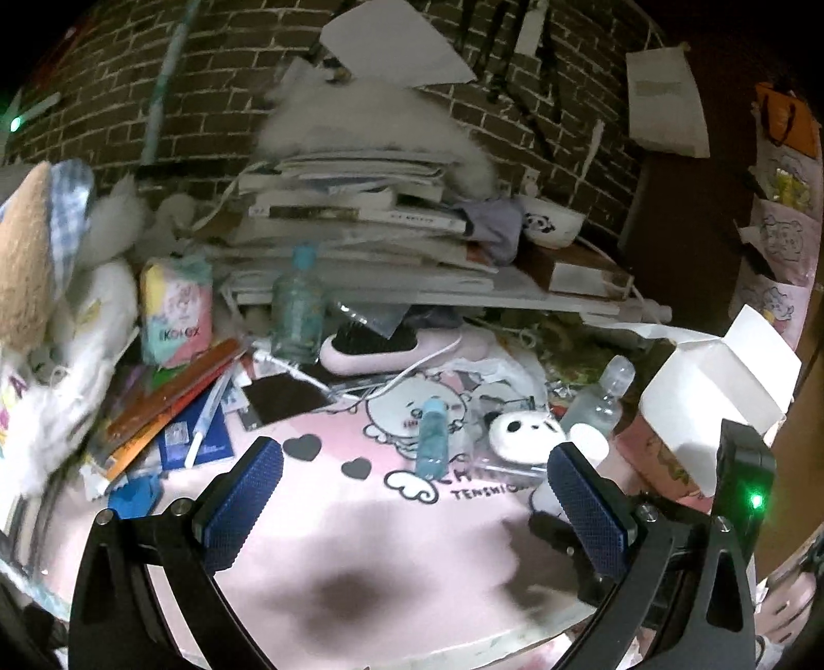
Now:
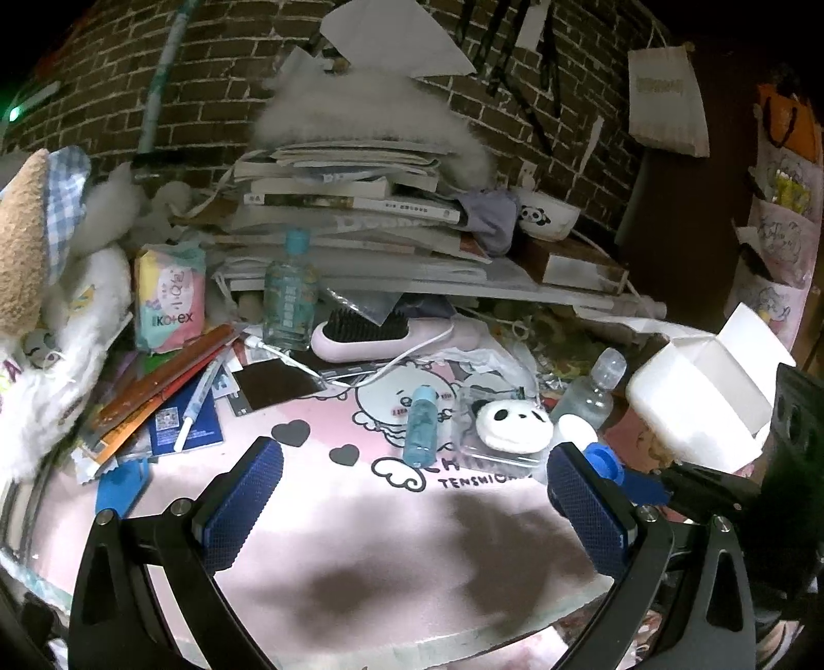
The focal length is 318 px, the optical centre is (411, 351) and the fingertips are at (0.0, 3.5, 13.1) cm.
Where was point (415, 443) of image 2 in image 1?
[426, 455]
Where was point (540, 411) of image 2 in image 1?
[552, 421]
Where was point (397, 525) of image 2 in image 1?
[408, 535]
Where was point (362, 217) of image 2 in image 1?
[369, 229]
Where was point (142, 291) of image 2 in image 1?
[149, 306]
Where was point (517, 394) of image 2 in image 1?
[527, 403]
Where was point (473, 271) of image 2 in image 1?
[479, 281]
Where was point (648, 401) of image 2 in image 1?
[657, 408]
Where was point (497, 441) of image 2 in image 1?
[510, 453]
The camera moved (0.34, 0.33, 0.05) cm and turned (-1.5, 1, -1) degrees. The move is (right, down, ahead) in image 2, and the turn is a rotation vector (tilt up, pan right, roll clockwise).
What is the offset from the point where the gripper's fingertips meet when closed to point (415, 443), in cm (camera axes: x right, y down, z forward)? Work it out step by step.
Same point in image 1: (426, 455)
Lens distortion: small
Without the rotation = (426, 455) rotated by (1.5, -1, 1) degrees = (419, 446)
Shift in x = 419 − 415 = 4 px, too small to triangulate
Estimated depth ≈ 21.8 cm
Right of the camera ≈ 0.3 cm
Down from the camera ≈ 6.5 cm
From the fingertips = (right, down, depth) − fingertips = (0.3, 6.5, 21.8) − (0.0, 3.5, 13.1) = (0.3, 3.0, 8.7) cm
If I closed now, would that point be between the fingertips? no
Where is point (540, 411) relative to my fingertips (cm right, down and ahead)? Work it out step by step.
Same point in image 1: (552, 421)
Lens distortion: small
Without the rotation = (552, 421) rotated by (1.5, -1, 1) degrees = (544, 414)
Shift in x = 544 − 540 = 4 px, too small to triangulate
Estimated depth ≈ 22.4 cm
Right of the camera ≈ 9.8 cm
Down from the camera ≈ 4.5 cm
From the fingertips = (right, down, depth) − fingertips = (9.8, 4.5, 22.4) − (0.0, 3.5, 13.1) = (9.8, 1.0, 9.3) cm
If I closed now, would that point be between the fingertips? no
